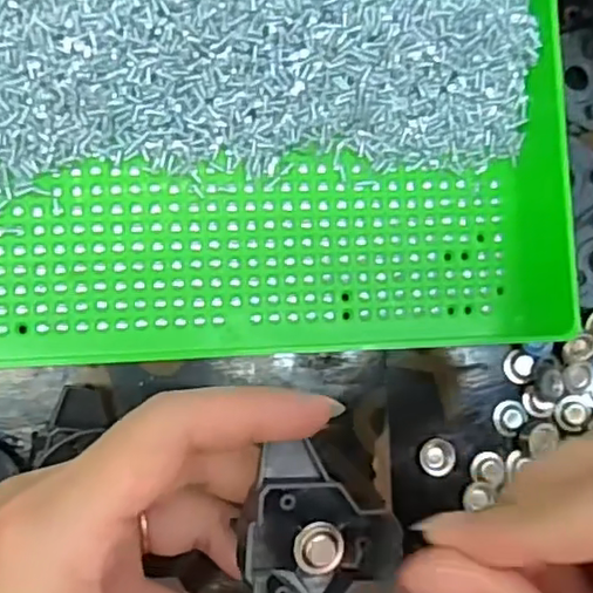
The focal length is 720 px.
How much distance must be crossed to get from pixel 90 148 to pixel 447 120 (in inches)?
5.27

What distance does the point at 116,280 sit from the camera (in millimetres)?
256

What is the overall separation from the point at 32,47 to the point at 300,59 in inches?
3.61

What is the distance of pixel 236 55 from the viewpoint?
25.1 cm

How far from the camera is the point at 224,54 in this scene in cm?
25.0

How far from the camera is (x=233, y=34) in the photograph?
247mm

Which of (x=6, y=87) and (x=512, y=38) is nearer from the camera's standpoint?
(x=6, y=87)

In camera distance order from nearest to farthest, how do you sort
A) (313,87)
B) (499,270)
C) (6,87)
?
1. (6,87)
2. (313,87)
3. (499,270)

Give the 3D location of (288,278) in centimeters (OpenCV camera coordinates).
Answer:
(-0.4, -0.7, 27.2)

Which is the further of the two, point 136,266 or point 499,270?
point 499,270

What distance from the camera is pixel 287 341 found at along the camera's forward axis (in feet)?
0.89

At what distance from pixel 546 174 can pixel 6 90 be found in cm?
19.5

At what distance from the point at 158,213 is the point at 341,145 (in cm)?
7.4

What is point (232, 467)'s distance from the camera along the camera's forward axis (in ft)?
0.67

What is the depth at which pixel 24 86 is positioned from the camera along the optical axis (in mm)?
238

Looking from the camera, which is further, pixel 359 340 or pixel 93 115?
pixel 359 340

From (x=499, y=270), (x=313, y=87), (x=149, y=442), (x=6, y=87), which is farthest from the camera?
(x=499, y=270)

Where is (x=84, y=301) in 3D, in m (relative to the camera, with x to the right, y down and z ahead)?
(-0.077, 0.002, 0.252)

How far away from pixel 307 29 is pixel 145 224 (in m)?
0.09

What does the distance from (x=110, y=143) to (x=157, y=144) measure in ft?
0.06

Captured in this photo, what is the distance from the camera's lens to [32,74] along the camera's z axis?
236 millimetres

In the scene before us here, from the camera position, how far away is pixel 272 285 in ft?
0.89

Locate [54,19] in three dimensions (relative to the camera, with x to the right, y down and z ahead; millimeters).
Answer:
(-80, -91, 234)
